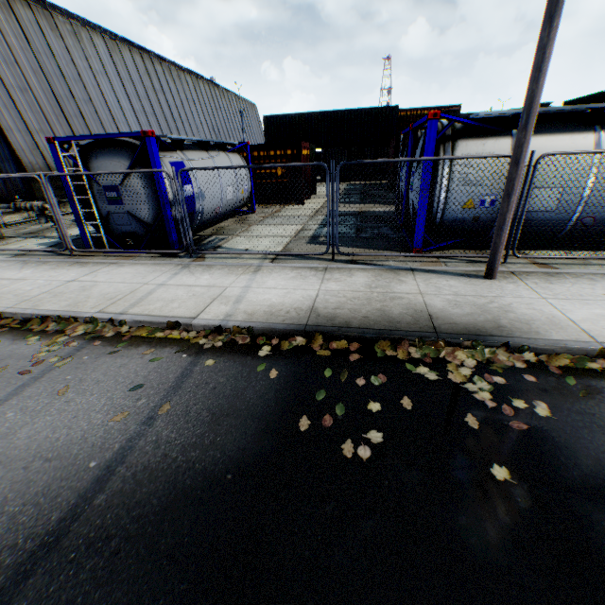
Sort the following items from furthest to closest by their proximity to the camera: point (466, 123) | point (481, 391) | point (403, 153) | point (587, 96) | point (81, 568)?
point (587, 96) > point (403, 153) > point (466, 123) > point (481, 391) > point (81, 568)

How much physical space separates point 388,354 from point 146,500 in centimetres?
307

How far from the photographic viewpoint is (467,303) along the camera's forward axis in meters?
4.97

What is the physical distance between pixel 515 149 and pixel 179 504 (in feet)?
21.5

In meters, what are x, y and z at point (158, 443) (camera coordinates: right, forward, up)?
(-1.42, 2.97, -1.39)

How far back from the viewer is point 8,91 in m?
16.3

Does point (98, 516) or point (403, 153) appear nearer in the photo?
point (98, 516)

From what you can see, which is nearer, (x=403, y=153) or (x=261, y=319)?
(x=261, y=319)

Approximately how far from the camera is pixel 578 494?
7.79 feet

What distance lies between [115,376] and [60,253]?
7375 mm

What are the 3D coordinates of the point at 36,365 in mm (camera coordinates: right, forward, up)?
(-3718, 4227, -878)

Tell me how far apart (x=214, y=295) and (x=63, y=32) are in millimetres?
27006

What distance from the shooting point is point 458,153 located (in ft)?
21.9

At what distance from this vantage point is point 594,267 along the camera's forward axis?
20.4 ft

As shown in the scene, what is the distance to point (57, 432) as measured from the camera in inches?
124

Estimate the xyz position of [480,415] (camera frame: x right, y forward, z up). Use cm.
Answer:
(184, 312, -117)

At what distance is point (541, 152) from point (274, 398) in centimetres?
741

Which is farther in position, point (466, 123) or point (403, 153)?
point (403, 153)

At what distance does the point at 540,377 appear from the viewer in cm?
360

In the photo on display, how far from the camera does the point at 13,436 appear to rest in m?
3.13

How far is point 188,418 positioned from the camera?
3256mm

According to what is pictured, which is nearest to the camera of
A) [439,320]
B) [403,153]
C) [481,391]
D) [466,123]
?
[481,391]

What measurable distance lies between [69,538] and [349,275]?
5.46m
